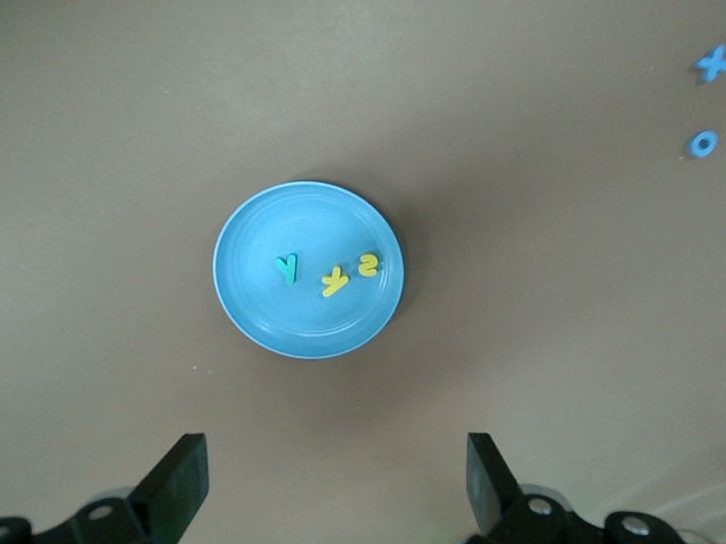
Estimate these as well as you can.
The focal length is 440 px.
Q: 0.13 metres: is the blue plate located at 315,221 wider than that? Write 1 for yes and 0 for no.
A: 1
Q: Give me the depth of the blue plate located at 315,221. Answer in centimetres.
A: 45.7 centimetres
